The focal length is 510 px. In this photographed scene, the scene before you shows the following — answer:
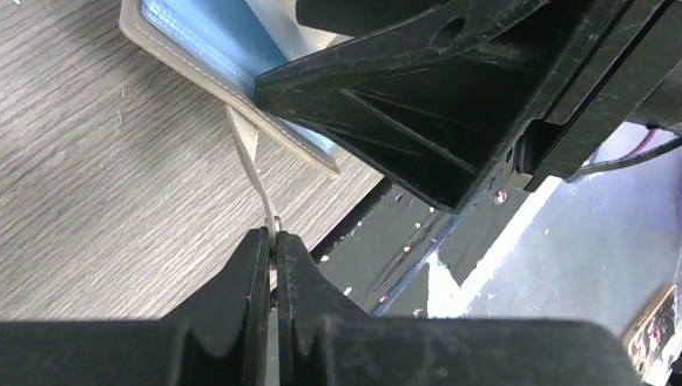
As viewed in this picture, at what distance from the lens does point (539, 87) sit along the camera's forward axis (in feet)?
0.408

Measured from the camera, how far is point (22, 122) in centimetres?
17.1

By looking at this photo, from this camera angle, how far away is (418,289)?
0.343 metres

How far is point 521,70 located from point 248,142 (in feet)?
0.321

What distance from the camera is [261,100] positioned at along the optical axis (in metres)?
0.172

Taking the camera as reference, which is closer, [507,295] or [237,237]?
[237,237]

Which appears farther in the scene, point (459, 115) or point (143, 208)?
point (143, 208)

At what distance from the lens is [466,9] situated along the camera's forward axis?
0.124m

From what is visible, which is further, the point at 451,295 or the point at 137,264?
the point at 451,295

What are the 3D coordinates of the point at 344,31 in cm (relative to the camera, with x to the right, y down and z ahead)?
(0.1, -6.6, 20.5)

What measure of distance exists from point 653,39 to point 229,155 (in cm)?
16.8

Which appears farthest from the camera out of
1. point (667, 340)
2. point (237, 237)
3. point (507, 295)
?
point (667, 340)

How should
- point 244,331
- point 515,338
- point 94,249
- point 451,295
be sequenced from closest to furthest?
1. point 515,338
2. point 244,331
3. point 94,249
4. point 451,295

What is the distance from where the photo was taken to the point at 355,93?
6.14 inches

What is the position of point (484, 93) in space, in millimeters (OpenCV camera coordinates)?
(38, -27, 143)

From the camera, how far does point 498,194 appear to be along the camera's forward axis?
39.1 centimetres

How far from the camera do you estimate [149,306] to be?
0.216 m

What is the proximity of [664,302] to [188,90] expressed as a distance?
2.230 feet

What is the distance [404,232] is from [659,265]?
486 millimetres

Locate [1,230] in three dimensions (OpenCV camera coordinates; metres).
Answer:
(-0.124, 0.014, 0.171)

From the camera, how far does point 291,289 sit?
0.326 feet

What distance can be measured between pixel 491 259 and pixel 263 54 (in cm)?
28.0

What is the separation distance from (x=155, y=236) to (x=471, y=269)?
24.7cm
